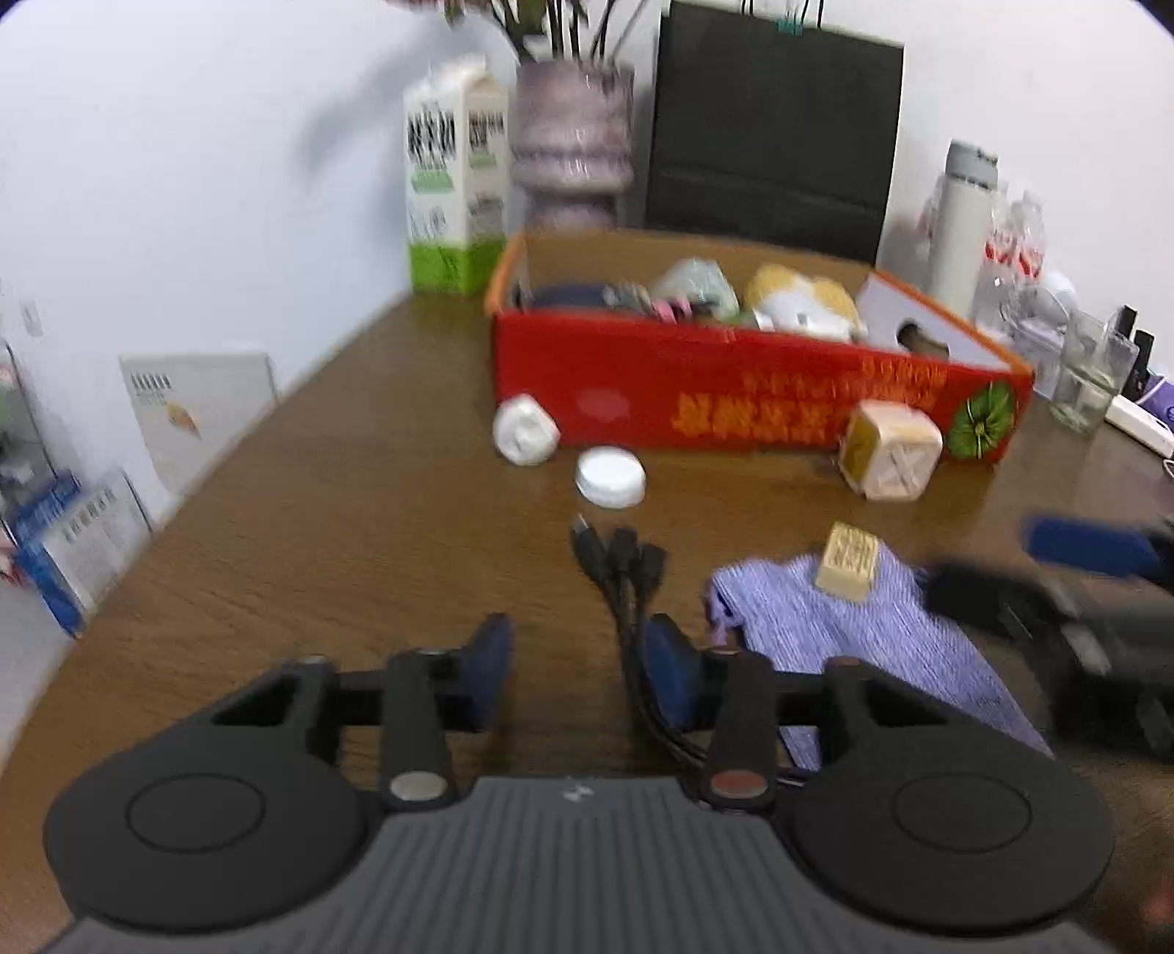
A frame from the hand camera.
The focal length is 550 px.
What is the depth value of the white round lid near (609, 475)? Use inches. About 9.4 inches
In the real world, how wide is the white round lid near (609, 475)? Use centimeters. About 3.0 centimeters
